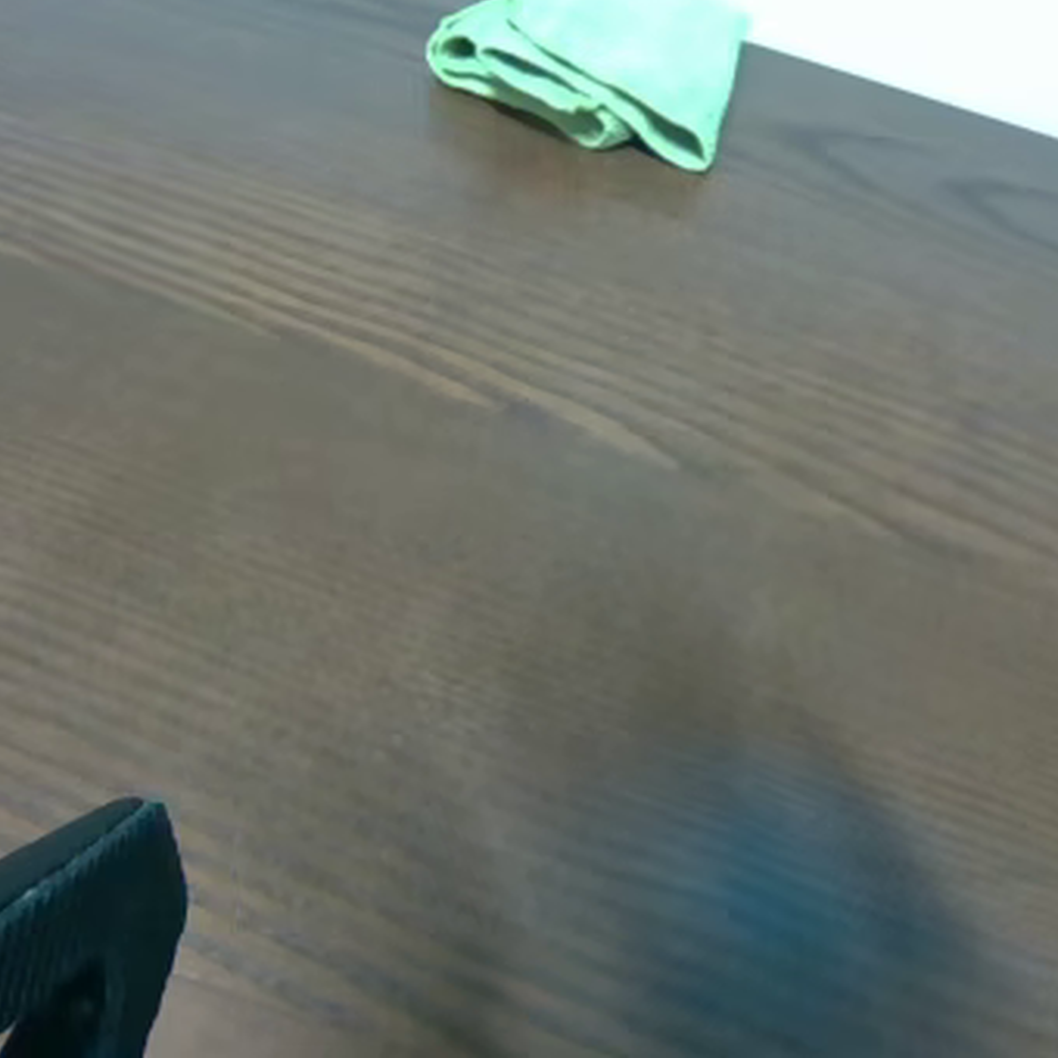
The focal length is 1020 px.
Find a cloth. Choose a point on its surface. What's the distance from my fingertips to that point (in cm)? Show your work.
Where the fingertips would meet: pixel (627, 858), depth ≈ 9.5 cm
Cloth: pixel (599, 45), depth ≈ 43.9 cm
Ahead = object depth - fingertip depth = 43.9 - 9.5 = 34.4 cm
Right of the fingertips ≈ -1.6 cm
Down from the fingertips ≈ -23.2 cm
Total distance = √(ahead² + right² + down²) = √(34.4² + (-1.6)² + (-23.2)²) = 41.5 cm
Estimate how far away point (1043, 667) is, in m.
0.295
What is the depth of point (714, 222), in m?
0.429
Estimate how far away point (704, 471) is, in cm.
32.4
